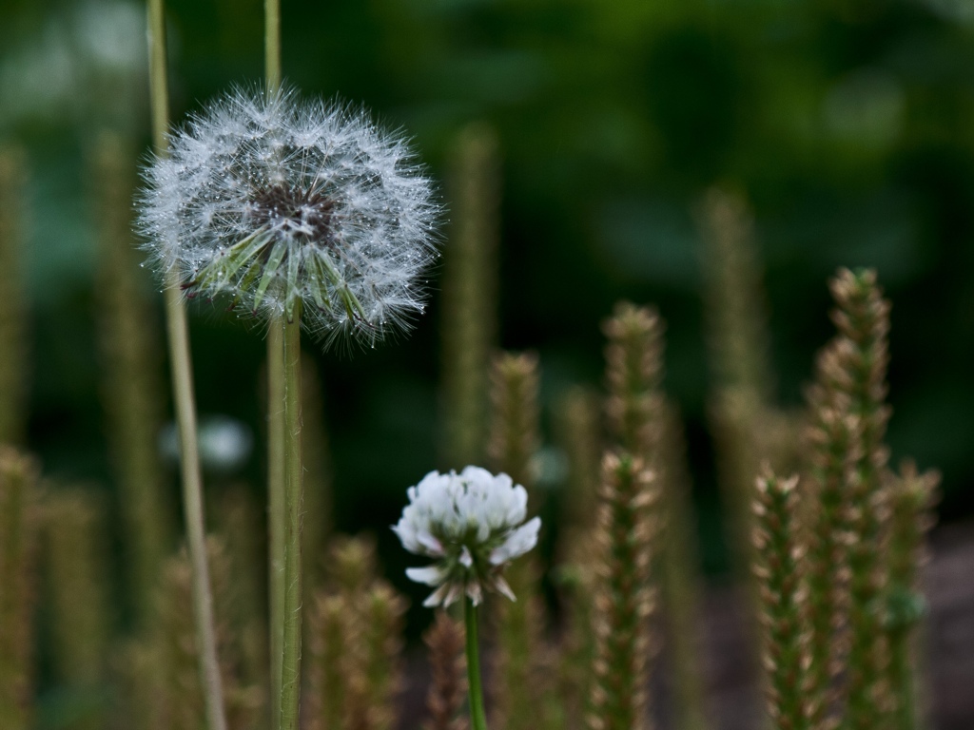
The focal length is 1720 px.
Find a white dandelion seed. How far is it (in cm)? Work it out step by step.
Position in the image: (292, 215)
Edge pixels: (152, 163), (430, 261)
Size in the image = √((430 - 152)² + (261 - 163)²) = 295 px
Real size ≈ 4.0 cm
Distance = focal length · real size / size in the image = 1720 · 4.0 / 295 = 23.3 cm
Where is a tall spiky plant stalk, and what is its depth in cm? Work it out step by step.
Position in the image: (131, 373)
Edge pixels: (108, 131), (147, 618)
Size in the image = √((147 - 108)² + (618 - 131)²) = 489 px
Real size ≈ 11.3 cm
Distance = focal length · real size / size in the image = 1720 · 11.3 / 489 = 39.7 cm
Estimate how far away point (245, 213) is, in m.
0.226
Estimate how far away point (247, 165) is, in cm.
23.7
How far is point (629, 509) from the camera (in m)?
0.231
